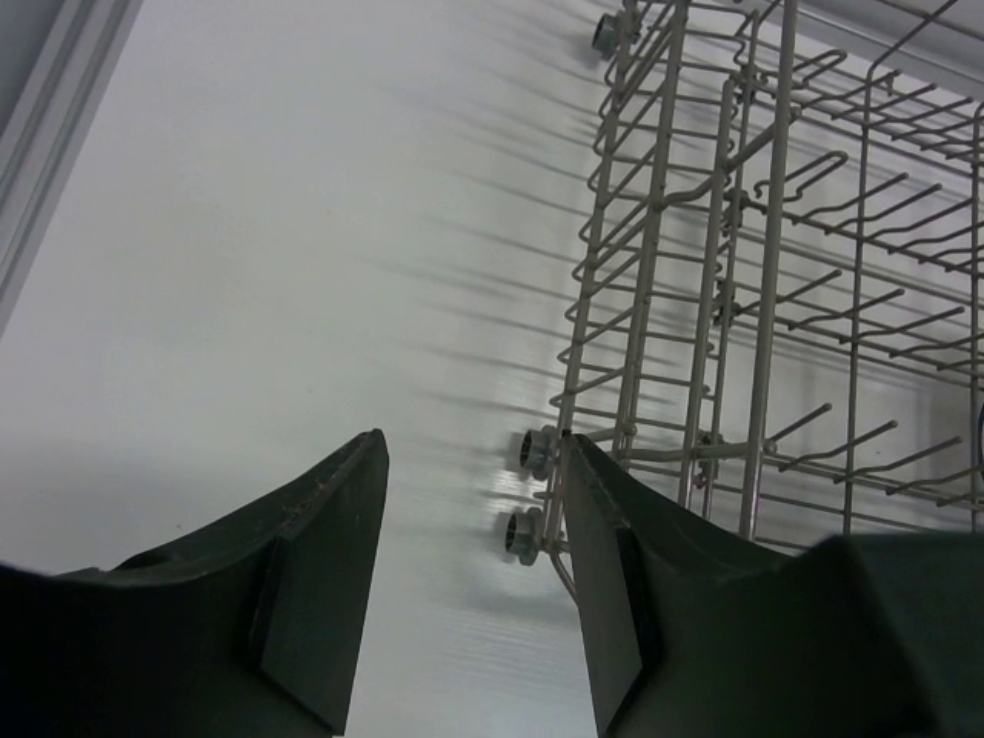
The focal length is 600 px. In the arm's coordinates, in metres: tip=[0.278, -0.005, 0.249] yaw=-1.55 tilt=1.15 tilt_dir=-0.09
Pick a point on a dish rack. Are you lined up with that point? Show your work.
Dish rack: pixel (766, 368)
Spot straight below the gripper: (398, 498)
Error right in the image ≈ 0.094 m
Error up in the image ≈ 0.026 m
Image right, in the arm's axes = (cos(yaw), sin(yaw)) = (cos(-1.55), sin(-1.55)) = (0.021, -1.000)
Image up, in the arm's axes = (-sin(yaw), cos(yaw)) = (1.000, 0.021)
Move = error right * image right + error up * image up = 0.094 * (0.021, -1.000) + 0.026 * (1.000, 0.021) = (0.028, -0.093) m
Goal = tip + move = (0.278, -0.005) + (0.028, -0.093) = (0.306, -0.098) m
Distance to move = sqrt(0.028^2 + (-0.093)^2) = 0.097 m
Lined up (within 0.02 m)? 0.097 >= 0.02, so no
